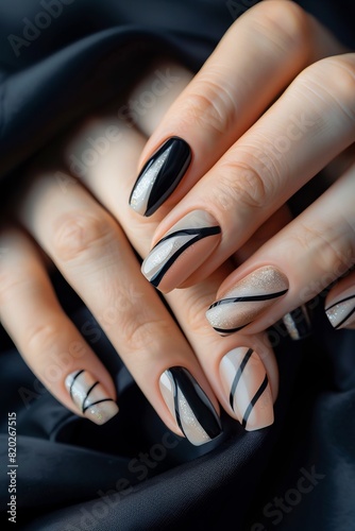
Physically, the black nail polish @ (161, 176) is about 0.7 inches in length.
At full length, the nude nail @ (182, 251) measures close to 0.7 inches.
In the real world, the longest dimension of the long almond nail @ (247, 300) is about 0.7 inches.
